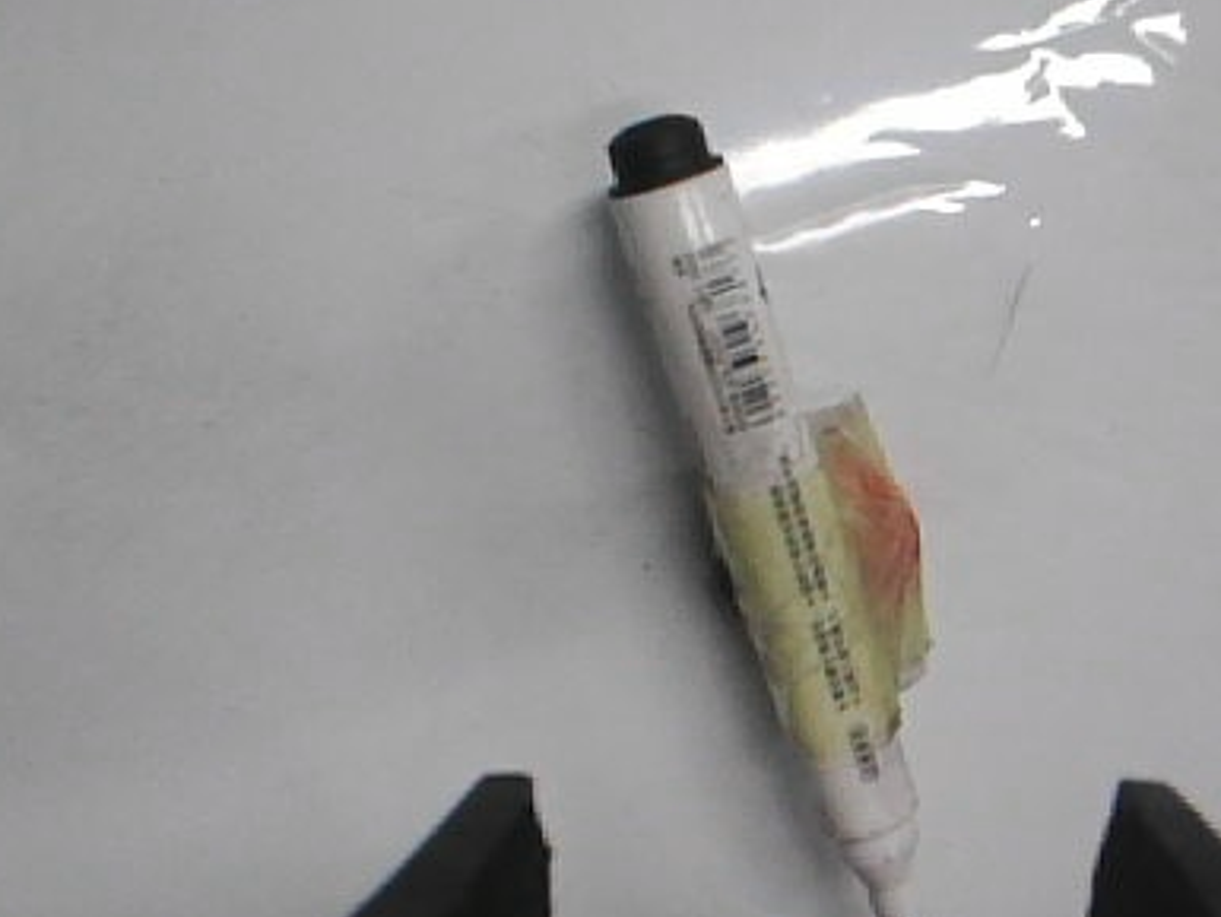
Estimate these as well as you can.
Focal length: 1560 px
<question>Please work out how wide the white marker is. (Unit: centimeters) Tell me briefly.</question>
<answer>roughly 1.7 cm</answer>
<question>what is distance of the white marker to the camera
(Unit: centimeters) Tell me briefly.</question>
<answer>20.9 cm, roughly.</answer>
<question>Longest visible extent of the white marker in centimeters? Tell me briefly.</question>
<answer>Best guess, 11.9 cm.</answer>
